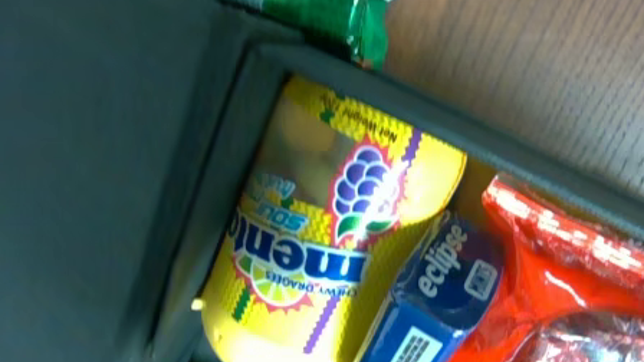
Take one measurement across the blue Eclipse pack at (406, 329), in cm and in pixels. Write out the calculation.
Actual size ≈ 2.2 cm
Opposite edges: (380, 311), (447, 358)
Size in pixels = sqrt((447 - 380)^2 + (358 - 311)^2) = 82 px
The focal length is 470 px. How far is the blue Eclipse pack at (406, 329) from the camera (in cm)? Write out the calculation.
Distance = focal length * actual size / size in pixels = 470 * 2.2 / 82 = 12.6 cm
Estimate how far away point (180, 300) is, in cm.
12.4
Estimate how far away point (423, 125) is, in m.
0.09
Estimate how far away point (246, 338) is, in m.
0.14
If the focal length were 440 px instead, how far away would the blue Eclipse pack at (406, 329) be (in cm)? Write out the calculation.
Distance = focal length * actual size / size in pixels = 440 * 2.2 / 82 = 11.8 cm
